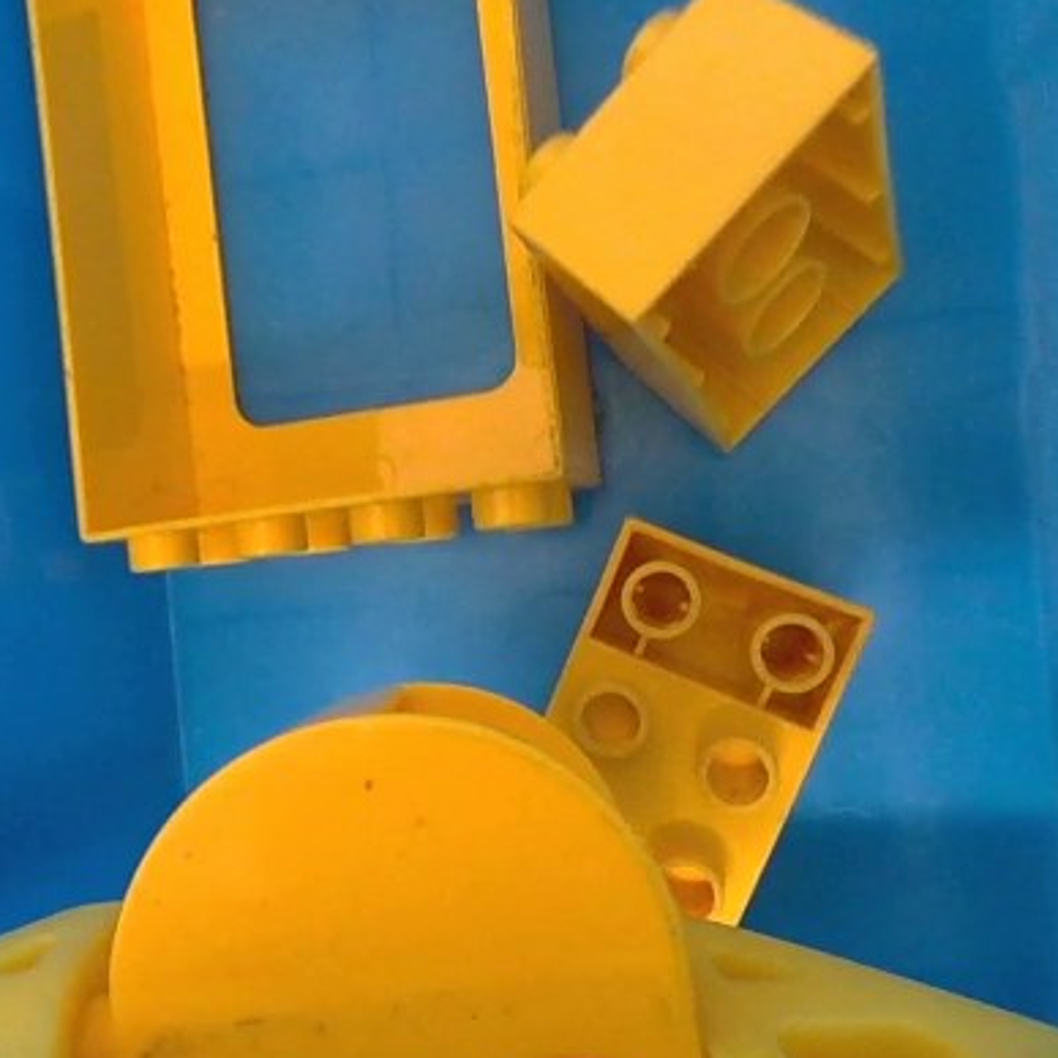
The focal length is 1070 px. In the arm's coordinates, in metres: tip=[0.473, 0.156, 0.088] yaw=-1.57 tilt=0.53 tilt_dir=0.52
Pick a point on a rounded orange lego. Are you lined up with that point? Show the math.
Rounded orange lego: at (399, 920)
Going straight down, the gripper lands at: (400, 966)
Error right in the picture ≈ 0.009 m
Error up in the picture ≈ 0.013 m
Picture right, in the arm's axes = (cos(yaw), sin(yaw)) = (cos(-1.57), sin(-1.57)) = (0.001, -1.000)
Picture up, in the arm's axes = (-sin(yaw), cos(yaw)) = (1.000, 0.001)
Move = error right · picture right + error up · picture up = 0.009 · (0.001, -1.000) + 0.013 · (1.000, 0.001) = (0.013, -0.009) m
Target = tip + move = (0.473, 0.156) + (0.013, -0.009) = (0.486, 0.147) m
Length of the move = √(0.013² + (-0.009)²) = 0.016 m
Lined up (within 0.02 m)? 0.016 < 0.02, so yes
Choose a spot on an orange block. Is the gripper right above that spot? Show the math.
Orange block: at (713, 211)
Going straight down, the gripper lands at: (400, 966)
Error right in the picture ≈ 0.028 m
Error up in the picture ≈ 0.067 m
Picture right, in the arm's axes = (cos(yaw), sin(yaw)) = (cos(-1.57), sin(-1.57)) = (0.001, -1.000)
Picture up, in the arm's axes = (-sin(yaw), cos(yaw)) = (1.000, 0.001)
Move = error right · picture right + error up · picture up = 0.028 · (0.001, -1.000) + 0.067 · (1.000, 0.001) = (0.067, -0.028) m
Target = tip + move = (0.473, 0.156) + (0.067, -0.028) = (0.540, 0.128) m
Length of the move = √(0.067² + (-0.028)²) = 0.073 m
Lined up (within 0.02 m)? 0.073 ≥ 0.02, so no
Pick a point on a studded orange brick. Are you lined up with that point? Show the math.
Studded orange brick: at (713, 710)
Going straight down, the gripper lands at: (400, 966)
Error right in the picture ≈ 0.027 m
Error up in the picture ≈ 0.017 m
Picture right, in the arm's axes = (cos(yaw), sin(yaw)) = (cos(-1.57), sin(-1.57)) = (0.001, -1.000)
Picture up, in the arm's axes = (-sin(yaw), cos(yaw)) = (1.000, 0.001)
Move = error right · picture right + error up · picture up = 0.027 · (0.001, -1.000) + 0.017 · (1.000, 0.001) = (0.017, -0.027) m
Target = tip + move = (0.473, 0.156) + (0.017, -0.027) = (0.490, 0.129) m
Length of the move = √(0.017² + (-0.027)²) = 0.032 m
Lined up (within 0.02 m)? 0.032 ≥ 0.02, so no
